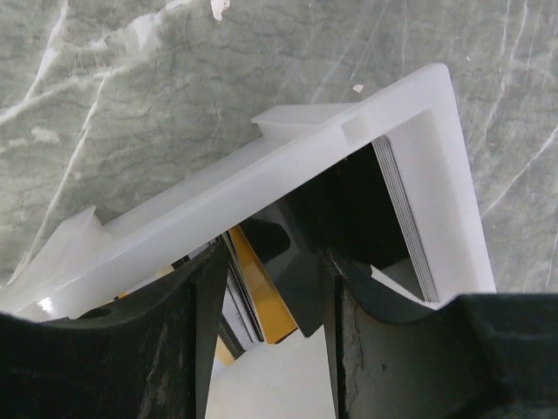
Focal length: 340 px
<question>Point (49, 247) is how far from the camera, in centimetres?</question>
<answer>12.2 cm</answer>
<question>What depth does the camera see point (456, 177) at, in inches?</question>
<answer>4.4 in</answer>
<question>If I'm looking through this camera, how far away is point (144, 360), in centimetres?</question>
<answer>6.5 cm</answer>
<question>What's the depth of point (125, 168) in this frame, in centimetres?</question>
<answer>14.6 cm</answer>
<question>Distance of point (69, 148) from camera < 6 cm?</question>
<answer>no</answer>
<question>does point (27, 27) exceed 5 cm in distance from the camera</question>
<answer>yes</answer>
